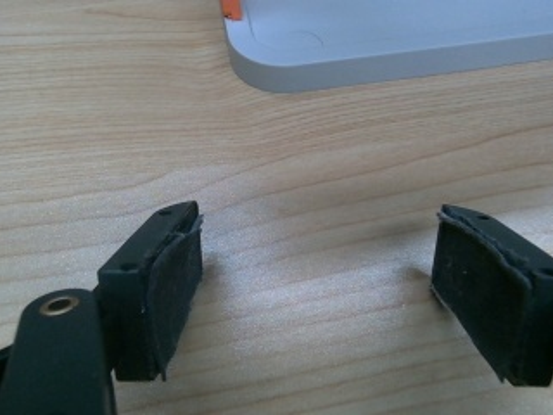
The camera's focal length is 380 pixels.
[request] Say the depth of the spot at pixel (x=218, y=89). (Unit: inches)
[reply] About 5.6 inches.
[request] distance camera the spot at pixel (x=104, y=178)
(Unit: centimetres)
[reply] About 12.4 centimetres.
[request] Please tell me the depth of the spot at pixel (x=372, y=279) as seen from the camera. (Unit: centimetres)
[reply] About 10.6 centimetres.
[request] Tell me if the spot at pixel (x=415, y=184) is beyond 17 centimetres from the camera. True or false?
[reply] False.
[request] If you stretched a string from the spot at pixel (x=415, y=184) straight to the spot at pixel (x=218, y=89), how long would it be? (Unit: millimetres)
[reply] About 80 millimetres.
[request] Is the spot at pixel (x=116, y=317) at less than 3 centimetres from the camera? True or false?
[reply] False.
